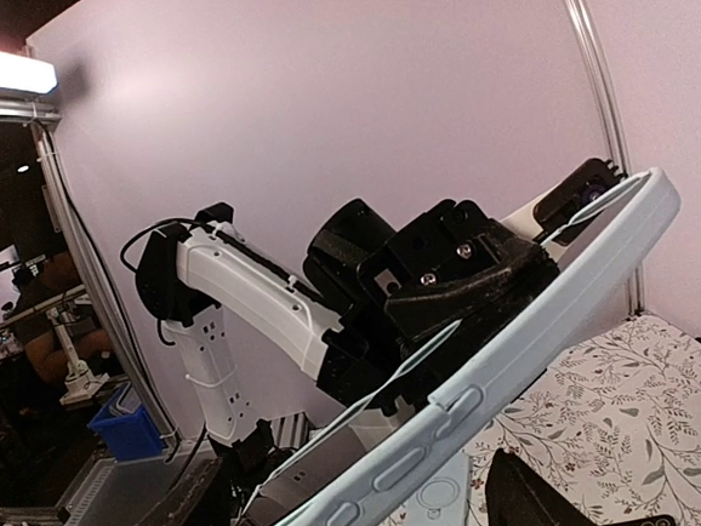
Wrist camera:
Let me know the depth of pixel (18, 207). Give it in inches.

27.6 inches

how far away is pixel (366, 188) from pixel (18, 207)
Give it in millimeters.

754 millimeters

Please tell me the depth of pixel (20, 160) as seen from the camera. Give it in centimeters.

67.2 centimeters

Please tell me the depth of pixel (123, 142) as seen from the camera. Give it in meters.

0.648 meters

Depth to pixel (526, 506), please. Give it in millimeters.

65 millimeters

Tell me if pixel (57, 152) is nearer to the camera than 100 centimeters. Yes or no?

Yes

